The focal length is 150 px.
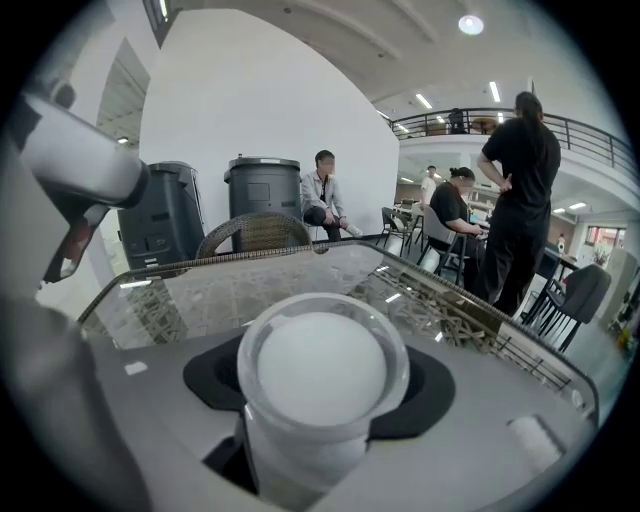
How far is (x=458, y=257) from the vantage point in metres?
1.048

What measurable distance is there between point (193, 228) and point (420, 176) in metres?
7.947

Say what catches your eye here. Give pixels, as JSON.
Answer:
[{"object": "cup", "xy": [323, 365]}]

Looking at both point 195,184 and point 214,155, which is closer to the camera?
point 195,184

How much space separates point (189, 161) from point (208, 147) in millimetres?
233

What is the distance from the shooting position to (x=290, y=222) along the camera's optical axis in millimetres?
731

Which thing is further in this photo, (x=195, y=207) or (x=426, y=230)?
(x=426, y=230)

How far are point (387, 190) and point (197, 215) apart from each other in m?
2.865

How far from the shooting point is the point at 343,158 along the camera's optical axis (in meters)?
1.878

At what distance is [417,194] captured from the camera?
6.319 meters

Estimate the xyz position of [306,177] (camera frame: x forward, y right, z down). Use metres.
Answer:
(1.402, -0.115, -0.768)

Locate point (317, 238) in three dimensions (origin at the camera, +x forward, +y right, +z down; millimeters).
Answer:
(2114, -8, -229)

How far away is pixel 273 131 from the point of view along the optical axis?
1.348 m

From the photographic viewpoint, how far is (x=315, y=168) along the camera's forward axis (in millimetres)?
1743

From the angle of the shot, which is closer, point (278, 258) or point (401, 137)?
point (278, 258)

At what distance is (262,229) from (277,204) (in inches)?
13.95

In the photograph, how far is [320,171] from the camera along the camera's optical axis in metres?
1.400

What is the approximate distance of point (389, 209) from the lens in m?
2.131
